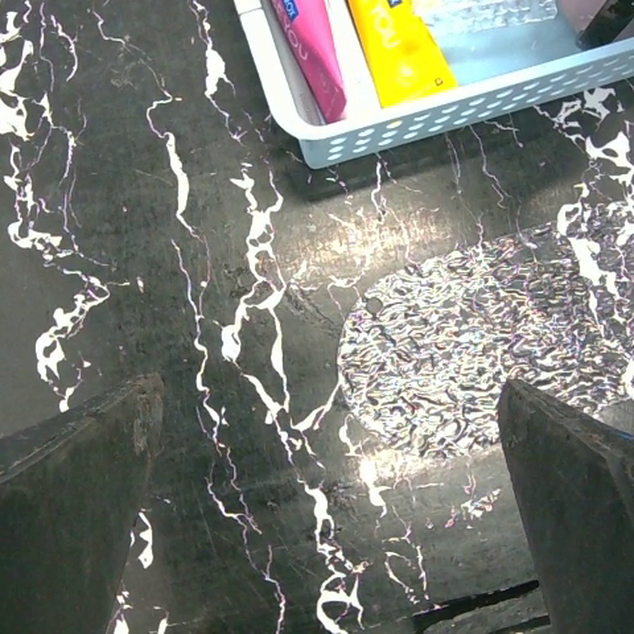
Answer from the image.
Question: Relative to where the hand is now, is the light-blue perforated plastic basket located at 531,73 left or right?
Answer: Right.

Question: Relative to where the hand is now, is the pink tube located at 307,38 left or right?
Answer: Left.

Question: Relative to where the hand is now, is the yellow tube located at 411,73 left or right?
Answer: Right.

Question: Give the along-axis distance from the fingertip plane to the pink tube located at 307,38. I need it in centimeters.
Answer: 22.8 centimeters.

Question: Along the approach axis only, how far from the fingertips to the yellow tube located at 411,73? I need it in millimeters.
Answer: 236 millimeters.

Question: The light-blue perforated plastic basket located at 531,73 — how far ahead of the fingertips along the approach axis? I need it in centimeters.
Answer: 17.3 centimeters.

